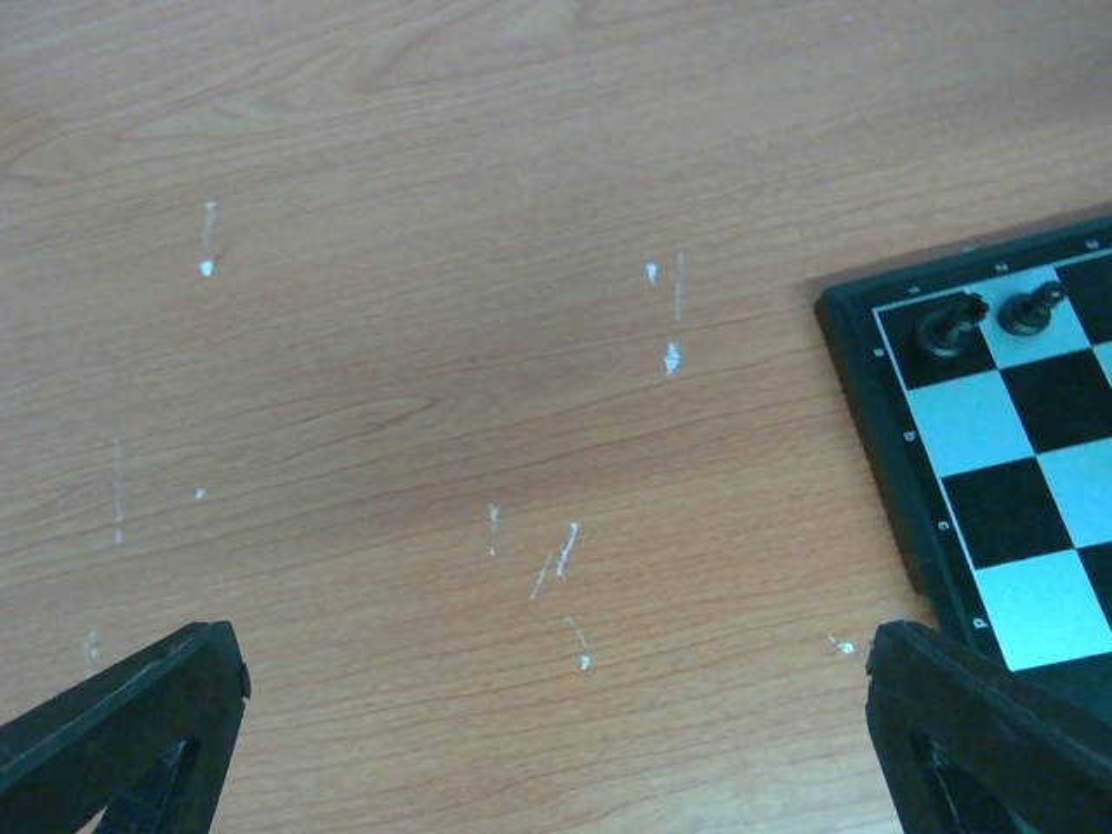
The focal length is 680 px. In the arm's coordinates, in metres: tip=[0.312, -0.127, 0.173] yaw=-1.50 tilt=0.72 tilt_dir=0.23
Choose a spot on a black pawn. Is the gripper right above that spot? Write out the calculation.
Black pawn: at (1025, 313)
Going straight down, the gripper lands at: (616, 635)
Offset right in the picture: about 0.144 m
Offset up in the picture: about 0.105 m
Picture right, in the arm's axes = (cos(yaw), sin(yaw)) = (cos(-1.50), sin(-1.50)) = (0.071, -0.997)
Picture up, in the arm's axes = (-sin(yaw), cos(yaw)) = (0.997, 0.071)
Move = offset right * picture right + offset up * picture up = 0.144 * (0.071, -0.997) + 0.105 * (0.997, 0.071) = (0.115, -0.136) m
New position = tip + move = (0.312, -0.127) + (0.115, -0.136) = (0.427, -0.263) m
Length of the move = sqrt(0.115^2 + (-0.136)^2) = 0.178 m
Lined up (within 0.02 m)? 0.178 >= 0.02, so no
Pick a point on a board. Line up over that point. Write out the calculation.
Board: at (986, 438)
Going straight down, the gripper lands at: (616, 635)
Offset right in the picture: about 0.129 m
Offset up in the picture: about 0.064 m
Picture right, in the arm's axes = (cos(yaw), sin(yaw)) = (cos(-1.50), sin(-1.50)) = (0.071, -0.997)
Picture up, in the arm's axes = (-sin(yaw), cos(yaw)) = (0.997, 0.071)
Move = offset right * picture right + offset up * picture up = 0.129 * (0.071, -0.997) + 0.064 * (0.997, 0.071) = (0.073, -0.124) m
New position = tip + move = (0.312, -0.127) + (0.073, -0.124) = (0.385, -0.251) m
Length of the move = sqrt(0.073^2 + (-0.124)^2) = 0.144 m
Lined up before the move (within 0.02 m)? 0.144 >= 0.02, so no
